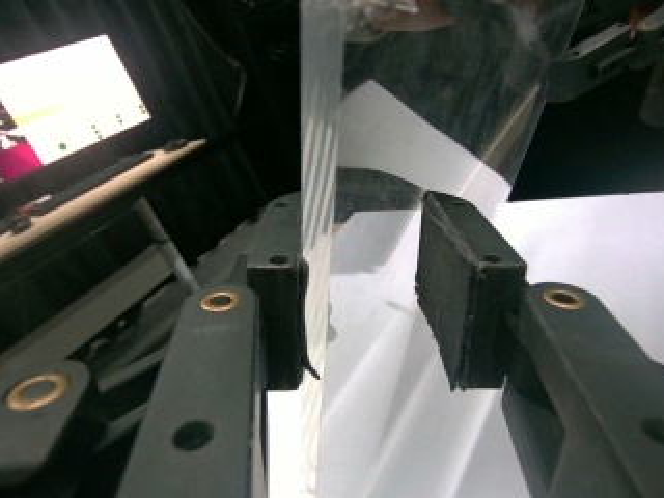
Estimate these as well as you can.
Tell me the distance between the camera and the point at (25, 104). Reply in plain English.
The depth is 149.6 cm.
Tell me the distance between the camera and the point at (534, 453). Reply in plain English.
The depth is 7.1 cm.
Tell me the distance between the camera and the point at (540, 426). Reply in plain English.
The depth is 7.3 cm.
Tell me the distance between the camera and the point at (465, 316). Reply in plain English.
The depth is 8.5 cm.
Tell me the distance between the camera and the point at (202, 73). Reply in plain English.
The depth is 229.0 cm.
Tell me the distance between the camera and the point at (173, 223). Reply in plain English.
The depth is 240.7 cm.
